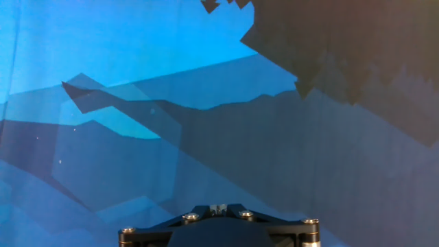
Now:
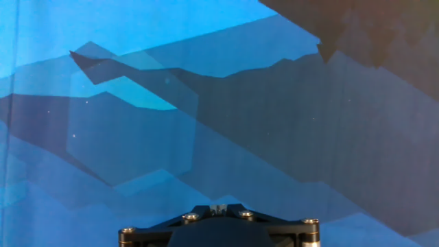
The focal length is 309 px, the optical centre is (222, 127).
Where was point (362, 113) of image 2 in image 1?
[338, 148]
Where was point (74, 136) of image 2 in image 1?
[60, 161]
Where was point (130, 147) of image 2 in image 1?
[113, 174]
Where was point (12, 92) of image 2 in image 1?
[3, 118]
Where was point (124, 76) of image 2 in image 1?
[111, 106]
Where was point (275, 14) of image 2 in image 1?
[255, 53]
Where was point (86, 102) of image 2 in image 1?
[74, 130]
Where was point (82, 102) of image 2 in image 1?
[70, 129]
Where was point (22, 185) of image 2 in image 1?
[6, 208]
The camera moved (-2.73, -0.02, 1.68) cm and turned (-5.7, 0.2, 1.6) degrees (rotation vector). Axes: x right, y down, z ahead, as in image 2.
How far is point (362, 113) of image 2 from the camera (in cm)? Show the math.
In image 1: (338, 148)
Lens distortion: small
With the camera's turn undone = (338, 148) rotated by (5.7, -0.2, -1.6) degrees = (337, 114)
Parallax in x = 337 - 362 = -25 px
Pixels from centre = 337 - 222 = 115 px
Depth = (focal length * move right - pixels from centre * move ahead) / parallax = (309 * (-2.73) - 115 * 1.68) / (-25) = (-843.57 - 193.2) / (-25) = -1036.77 / (-25) = 41.5 cm
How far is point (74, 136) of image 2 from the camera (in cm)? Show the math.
In image 1: (60, 161)
Lens distortion: small
With the camera's turn undone = (60, 161) rotated by (5.7, -0.2, -1.6) degrees = (60, 135)
Parallax in x = 60 - 74 = -14 px
Pixels from centre = 60 - 222 = -162 px
Depth = (focal length * move right - pixels from centre * move ahead) / parallax = (309 * (-2.73) - (-162) * 1.68) / (-14) = (-843.57 - (-272.16)) / (-14) = -571.41 / (-14) = 40.8 cm
